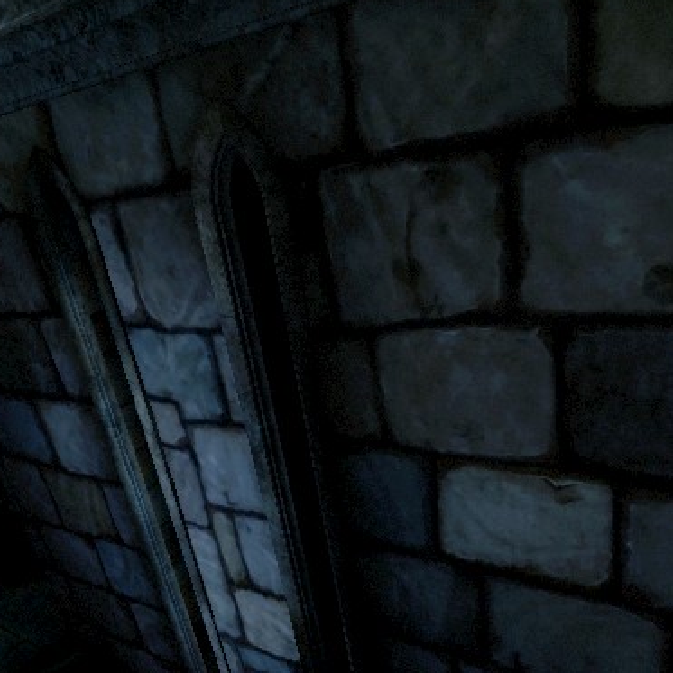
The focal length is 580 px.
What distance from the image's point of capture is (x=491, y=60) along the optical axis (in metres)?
1.47

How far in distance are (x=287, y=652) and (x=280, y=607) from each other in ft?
1.09

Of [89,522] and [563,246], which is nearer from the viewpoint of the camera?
[563,246]

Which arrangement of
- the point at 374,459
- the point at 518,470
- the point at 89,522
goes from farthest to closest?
the point at 89,522 > the point at 374,459 > the point at 518,470

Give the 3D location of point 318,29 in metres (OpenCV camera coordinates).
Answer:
(-0.05, -0.80, 1.66)

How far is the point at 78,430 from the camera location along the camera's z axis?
296cm

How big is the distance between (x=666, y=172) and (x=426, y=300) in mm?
653

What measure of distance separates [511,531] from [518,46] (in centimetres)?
137

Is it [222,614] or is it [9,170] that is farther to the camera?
[222,614]

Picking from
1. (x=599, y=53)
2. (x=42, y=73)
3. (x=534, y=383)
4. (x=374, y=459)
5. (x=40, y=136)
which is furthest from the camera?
(x=40, y=136)

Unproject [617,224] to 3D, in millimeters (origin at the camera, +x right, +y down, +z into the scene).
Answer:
(662, -252, 1434)

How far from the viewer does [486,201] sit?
157cm

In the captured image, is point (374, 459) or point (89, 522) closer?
point (374, 459)

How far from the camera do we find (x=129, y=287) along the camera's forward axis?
2.38 metres

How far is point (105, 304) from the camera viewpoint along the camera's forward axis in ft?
8.09

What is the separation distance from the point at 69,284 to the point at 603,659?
8.41 ft

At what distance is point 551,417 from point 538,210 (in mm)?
577

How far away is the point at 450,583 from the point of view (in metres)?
2.05

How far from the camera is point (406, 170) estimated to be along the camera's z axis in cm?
165

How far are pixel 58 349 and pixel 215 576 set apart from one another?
137 cm

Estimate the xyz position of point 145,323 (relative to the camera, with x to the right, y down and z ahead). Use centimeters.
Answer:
(-80, -4, 242)

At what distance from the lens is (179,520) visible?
276 cm

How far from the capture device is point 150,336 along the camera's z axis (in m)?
2.43
